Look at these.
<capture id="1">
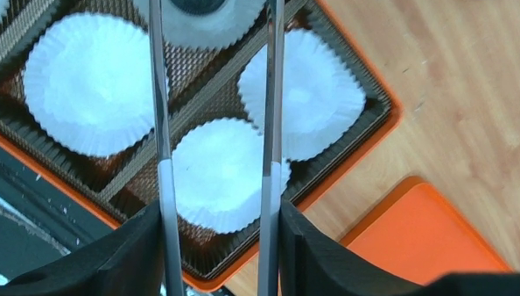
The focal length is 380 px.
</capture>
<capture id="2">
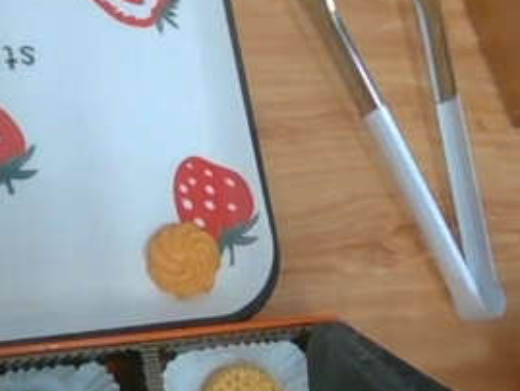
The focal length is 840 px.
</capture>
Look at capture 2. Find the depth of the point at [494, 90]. The point at [494, 90] appears at a camera distance of 24.5 inches.
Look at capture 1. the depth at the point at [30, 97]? Seen from the camera, the point at [30, 97] lies at a depth of 9.8 inches.
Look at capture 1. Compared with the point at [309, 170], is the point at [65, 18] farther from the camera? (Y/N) N.
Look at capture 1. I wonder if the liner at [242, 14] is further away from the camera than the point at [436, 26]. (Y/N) N.
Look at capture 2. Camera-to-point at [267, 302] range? The camera depth at the point at [267, 302] is 19.0 inches.
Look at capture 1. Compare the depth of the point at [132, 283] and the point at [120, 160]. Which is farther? Between the point at [132, 283] and the point at [120, 160], the one lying at greater depth is the point at [120, 160].
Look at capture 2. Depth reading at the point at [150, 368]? The point at [150, 368] appears at a camera distance of 15.2 inches.
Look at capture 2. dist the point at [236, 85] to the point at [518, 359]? From the point at [236, 85] to the point at [518, 359] it is 9.8 inches.
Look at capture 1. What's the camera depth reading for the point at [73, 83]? The distance from the camera to the point at [73, 83] is 9.9 inches.
